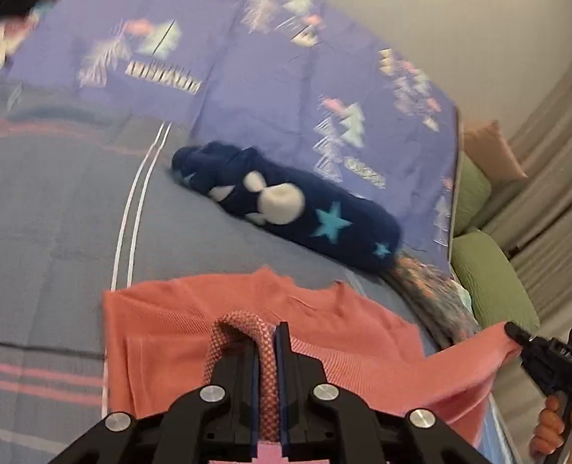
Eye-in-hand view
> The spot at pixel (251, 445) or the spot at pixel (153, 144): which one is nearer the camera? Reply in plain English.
It looks like the spot at pixel (251, 445) is nearer.
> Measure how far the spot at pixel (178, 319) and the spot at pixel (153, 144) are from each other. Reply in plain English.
They're about 33.7cm apart.
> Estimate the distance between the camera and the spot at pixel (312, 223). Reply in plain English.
Looks like 43.5cm.
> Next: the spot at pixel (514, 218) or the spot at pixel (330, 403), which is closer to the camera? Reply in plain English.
Should be the spot at pixel (330, 403).
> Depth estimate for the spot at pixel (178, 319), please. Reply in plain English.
Looks like 22.3cm.
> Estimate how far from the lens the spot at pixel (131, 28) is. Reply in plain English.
Estimated at 58.8cm.
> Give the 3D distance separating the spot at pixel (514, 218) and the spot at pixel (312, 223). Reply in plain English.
The distance is about 144.5cm.
